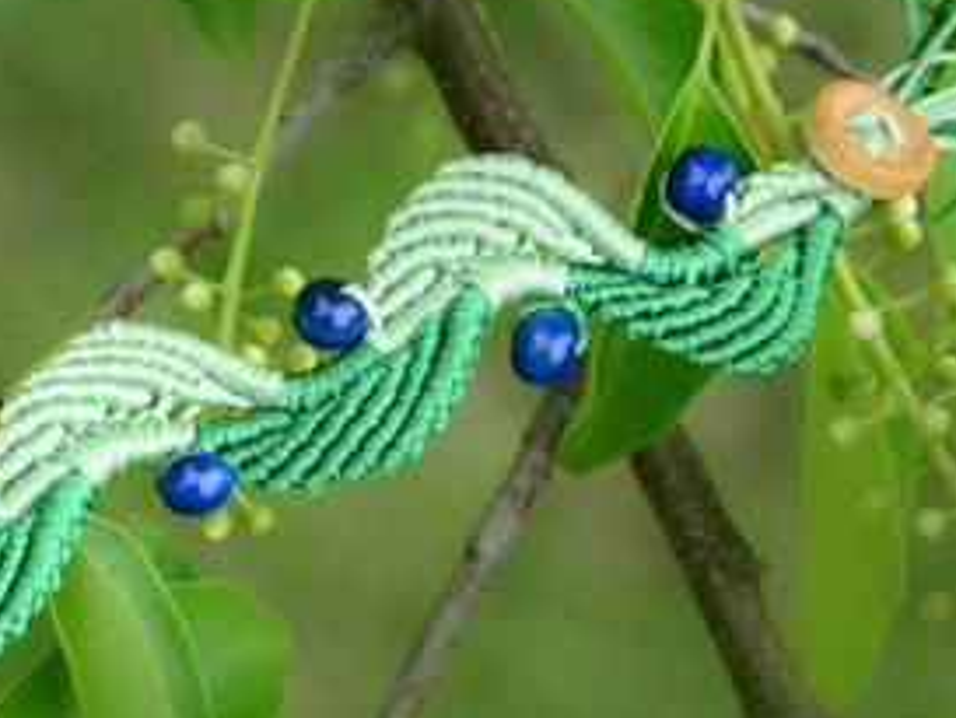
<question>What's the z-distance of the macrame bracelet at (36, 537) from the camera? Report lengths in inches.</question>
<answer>Maybe 10.9 in.</answer>
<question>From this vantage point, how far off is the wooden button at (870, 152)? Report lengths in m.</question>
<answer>It's roughly 0.295 m from the lens.</answer>
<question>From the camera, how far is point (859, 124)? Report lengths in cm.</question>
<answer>Estimated at 29.6 cm.</answer>
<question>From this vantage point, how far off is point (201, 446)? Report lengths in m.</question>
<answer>Around 0.289 m.</answer>
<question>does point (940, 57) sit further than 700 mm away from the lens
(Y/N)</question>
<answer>N.</answer>
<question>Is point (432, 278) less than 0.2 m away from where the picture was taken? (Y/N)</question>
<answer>N.</answer>
